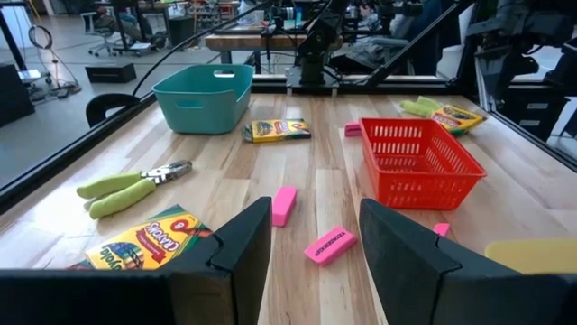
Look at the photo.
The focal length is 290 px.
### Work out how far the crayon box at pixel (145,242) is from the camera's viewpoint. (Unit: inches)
The crayon box at pixel (145,242) sits about 11.3 in away.

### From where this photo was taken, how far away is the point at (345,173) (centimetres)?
I'd say 43.6 cm.

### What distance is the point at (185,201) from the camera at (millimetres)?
About 381 mm.

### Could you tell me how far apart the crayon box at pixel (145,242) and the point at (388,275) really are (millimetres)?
The distance is about 270 mm.

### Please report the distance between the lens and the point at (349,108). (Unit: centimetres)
Looks like 68.0 cm.

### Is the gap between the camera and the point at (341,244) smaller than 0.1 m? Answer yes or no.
no

